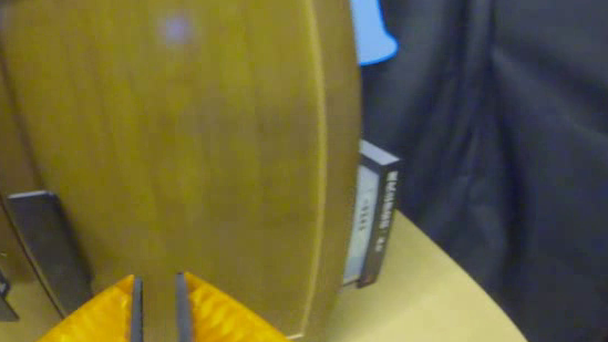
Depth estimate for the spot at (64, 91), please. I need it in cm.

18.7 cm

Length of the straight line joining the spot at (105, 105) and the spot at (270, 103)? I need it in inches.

4.6 in

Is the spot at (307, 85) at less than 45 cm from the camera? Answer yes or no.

Yes

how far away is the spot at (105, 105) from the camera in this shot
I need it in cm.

20.4 cm

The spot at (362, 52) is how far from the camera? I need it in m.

0.733 m

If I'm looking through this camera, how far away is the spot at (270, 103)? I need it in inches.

10.0 in

